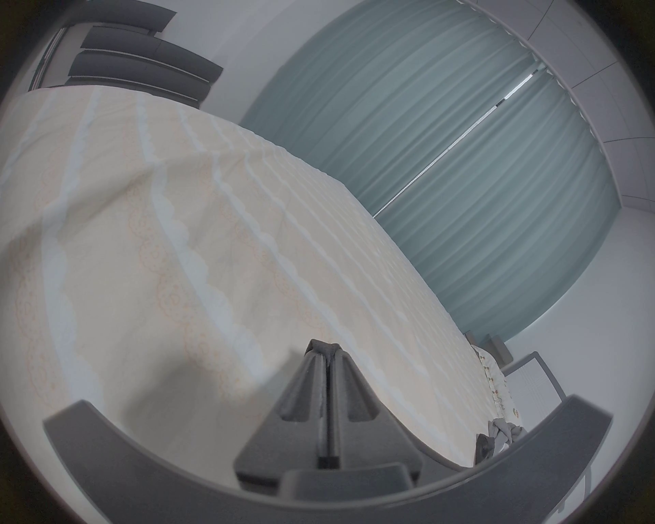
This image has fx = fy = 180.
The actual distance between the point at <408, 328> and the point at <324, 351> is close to 24.7 centimeters.
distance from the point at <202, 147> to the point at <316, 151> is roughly 137.5 centimeters
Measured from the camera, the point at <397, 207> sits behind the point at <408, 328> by 91.3 centimeters.
